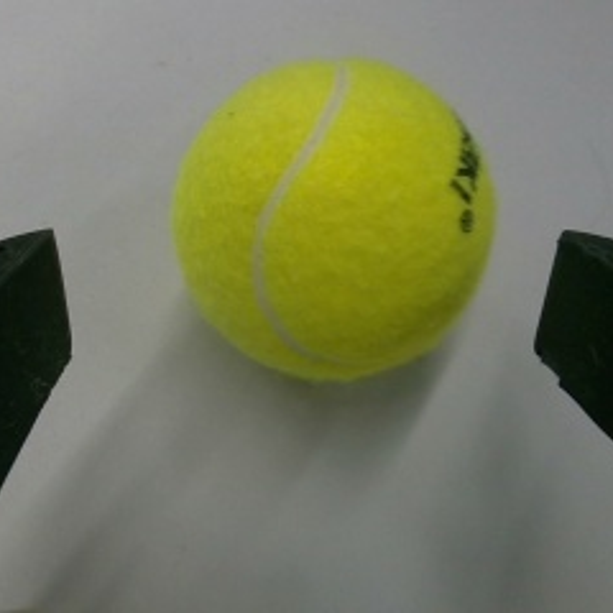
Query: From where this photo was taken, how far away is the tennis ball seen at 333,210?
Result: 9.1cm
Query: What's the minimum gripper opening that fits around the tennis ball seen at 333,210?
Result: 6.0cm
